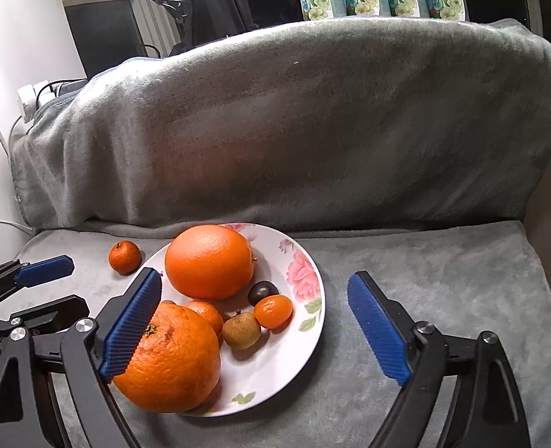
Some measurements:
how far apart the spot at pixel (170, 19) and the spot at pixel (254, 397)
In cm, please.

Roughly 115.1cm.

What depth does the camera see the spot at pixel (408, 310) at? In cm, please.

Somewhere near 17.7cm.

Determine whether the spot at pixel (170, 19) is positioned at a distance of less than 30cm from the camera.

no

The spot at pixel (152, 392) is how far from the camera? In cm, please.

It's 10.4cm away.

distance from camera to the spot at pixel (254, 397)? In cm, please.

It's 13.2cm away.

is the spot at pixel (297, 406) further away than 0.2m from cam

no

